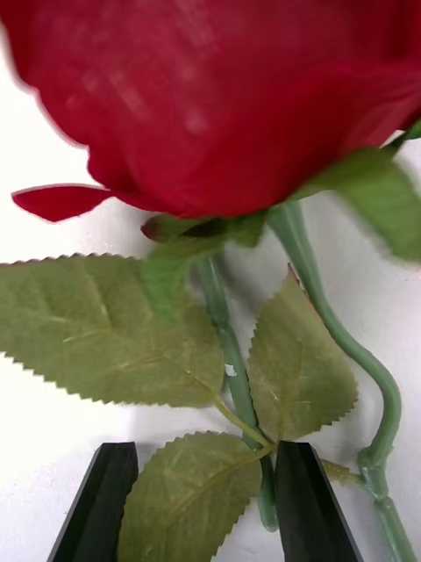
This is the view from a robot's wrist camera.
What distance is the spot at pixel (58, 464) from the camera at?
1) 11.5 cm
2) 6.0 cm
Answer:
1
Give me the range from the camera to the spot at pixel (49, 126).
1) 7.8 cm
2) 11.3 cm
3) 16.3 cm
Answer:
2
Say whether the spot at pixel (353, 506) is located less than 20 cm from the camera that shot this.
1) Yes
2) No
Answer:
1
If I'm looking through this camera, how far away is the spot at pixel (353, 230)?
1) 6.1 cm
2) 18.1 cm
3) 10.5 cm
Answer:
3
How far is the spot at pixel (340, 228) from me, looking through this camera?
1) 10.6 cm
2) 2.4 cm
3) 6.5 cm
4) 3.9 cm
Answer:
1
